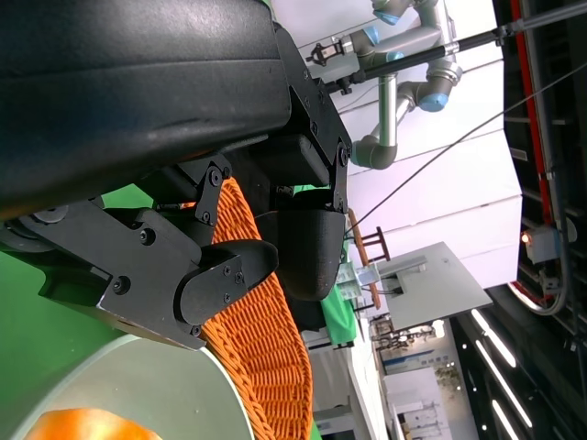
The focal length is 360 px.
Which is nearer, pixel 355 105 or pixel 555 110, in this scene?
pixel 355 105

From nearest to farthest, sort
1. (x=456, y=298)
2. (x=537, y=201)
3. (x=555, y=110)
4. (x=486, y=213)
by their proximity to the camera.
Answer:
(x=456, y=298)
(x=486, y=213)
(x=555, y=110)
(x=537, y=201)

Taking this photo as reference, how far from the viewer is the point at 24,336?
0.708 feet

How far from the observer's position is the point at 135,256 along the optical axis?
8.6cm

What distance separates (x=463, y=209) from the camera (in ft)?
6.554

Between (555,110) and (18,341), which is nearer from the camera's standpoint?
(18,341)

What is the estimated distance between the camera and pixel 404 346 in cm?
503.5

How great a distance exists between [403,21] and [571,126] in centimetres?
288.0

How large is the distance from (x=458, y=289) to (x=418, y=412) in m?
4.491

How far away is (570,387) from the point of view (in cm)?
402.4

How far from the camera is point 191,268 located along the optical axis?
0.340 ft

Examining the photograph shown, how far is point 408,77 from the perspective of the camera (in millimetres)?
1625

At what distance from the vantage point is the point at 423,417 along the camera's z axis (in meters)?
4.961

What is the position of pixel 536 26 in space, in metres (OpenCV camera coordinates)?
(0.509, -0.419, 0.763)

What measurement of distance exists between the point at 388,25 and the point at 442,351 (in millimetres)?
4639

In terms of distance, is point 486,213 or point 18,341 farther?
point 486,213

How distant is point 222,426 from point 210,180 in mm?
195

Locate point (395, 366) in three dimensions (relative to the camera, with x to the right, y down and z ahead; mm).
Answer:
(1374, 2074, 5099)

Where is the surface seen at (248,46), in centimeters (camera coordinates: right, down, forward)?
(-1.2, -4.2, 8.6)

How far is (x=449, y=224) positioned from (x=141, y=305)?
215.6cm

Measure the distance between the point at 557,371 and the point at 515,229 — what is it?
3.231 m

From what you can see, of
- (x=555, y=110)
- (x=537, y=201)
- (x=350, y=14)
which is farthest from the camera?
(x=537, y=201)

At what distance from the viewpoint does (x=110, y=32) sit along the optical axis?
0.185ft
